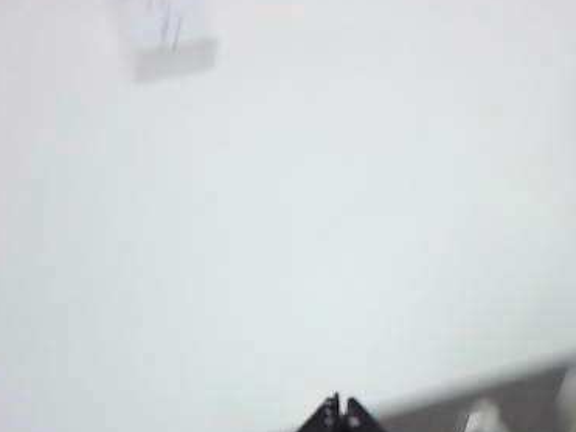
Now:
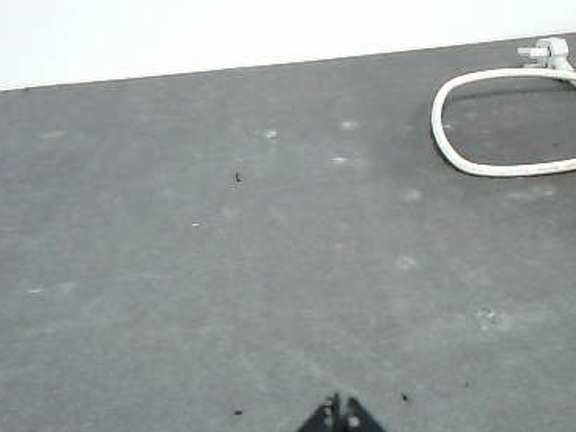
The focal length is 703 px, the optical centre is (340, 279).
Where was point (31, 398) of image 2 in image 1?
out of view
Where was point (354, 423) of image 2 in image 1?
on the gripper
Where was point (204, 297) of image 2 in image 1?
out of view
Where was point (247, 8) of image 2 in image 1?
[214, 421]
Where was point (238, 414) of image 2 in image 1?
out of view
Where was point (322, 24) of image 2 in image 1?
[280, 419]
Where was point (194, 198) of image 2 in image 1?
out of view
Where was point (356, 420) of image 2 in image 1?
on the gripper
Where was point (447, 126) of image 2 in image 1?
out of view
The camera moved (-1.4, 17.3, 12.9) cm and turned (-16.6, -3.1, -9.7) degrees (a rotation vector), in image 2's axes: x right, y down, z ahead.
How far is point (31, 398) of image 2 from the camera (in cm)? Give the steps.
In image 1: out of view, so can't triangulate
Depth ≈ 32.7 cm
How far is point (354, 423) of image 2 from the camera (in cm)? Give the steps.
In image 1: it moves with the camera, so can't triangulate
Depth ≈ 11.7 cm
